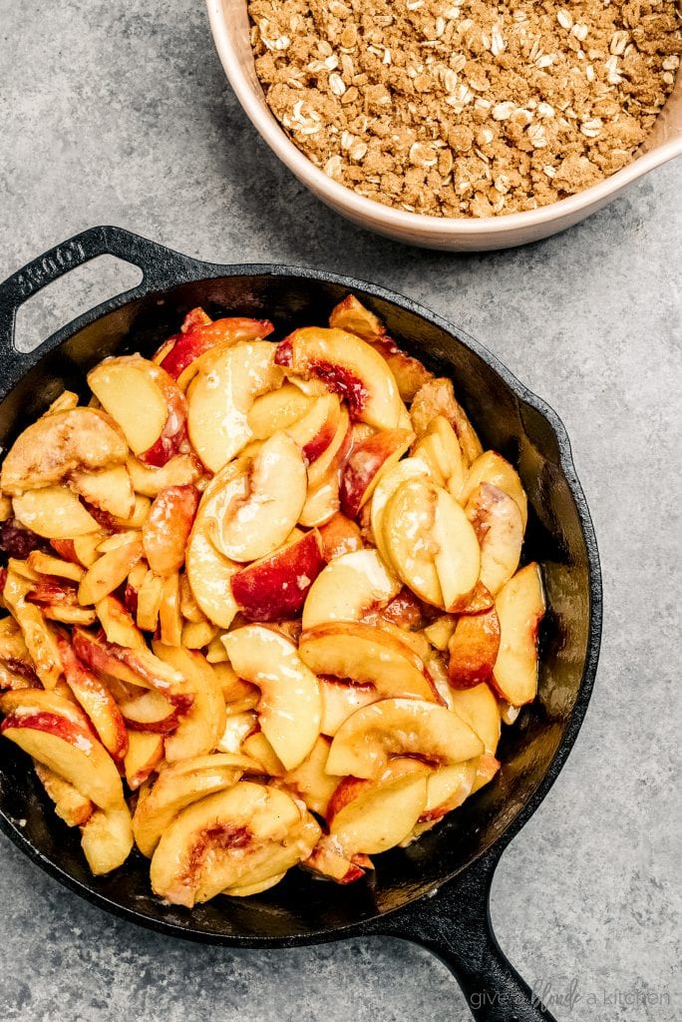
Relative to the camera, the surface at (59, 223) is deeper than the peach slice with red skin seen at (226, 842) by 10.0cm.
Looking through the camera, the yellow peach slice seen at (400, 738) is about 53.1cm away.
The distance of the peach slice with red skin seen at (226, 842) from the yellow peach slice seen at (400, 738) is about 8.7cm.
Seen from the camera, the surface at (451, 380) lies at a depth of 58.7cm.
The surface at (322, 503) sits 56.0cm from the camera.
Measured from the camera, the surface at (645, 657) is 63.1cm away.
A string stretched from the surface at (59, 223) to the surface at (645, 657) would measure 37.1cm.
